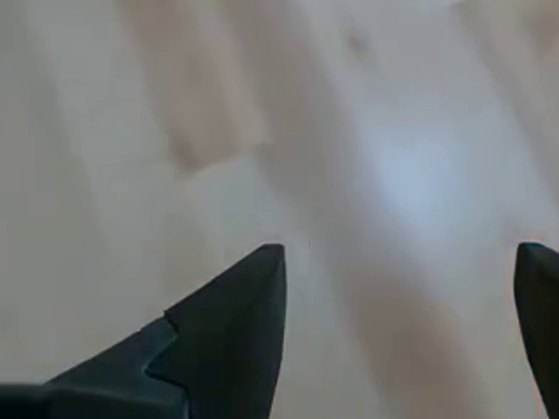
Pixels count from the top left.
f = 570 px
**I need the actual distance from point (139, 132) to point (300, 204), not the on-screen one. No need to be exact.**
I'd say 8cm.

**I need the actual distance from point (11, 377) to point (461, 227), not the on-screen one. No need to be exact.**
I'd say 20cm.

**I need the actual distance from point (34, 195) to point (283, 416), not the on-screen one. No need to be exact.**
I'd say 15cm.

**Along the viewing direction, how far away is point (11, 377)? No need to be exact.**
About 26cm.

**Tell me the distance from the viewpoint to point (370, 358). No need to be exact.**
Roughly 24cm from the viewpoint.

**Distance of point (283, 416) from the lens? No need to be exact.**
It's roughly 24cm from the lens.

**What's the camera depth reading for point (461, 227)? No need to be exact.**
I'd estimate 25cm.

**Estimate how far from the lens point (34, 195) is. No need to be exact.**
Its depth is about 27cm.

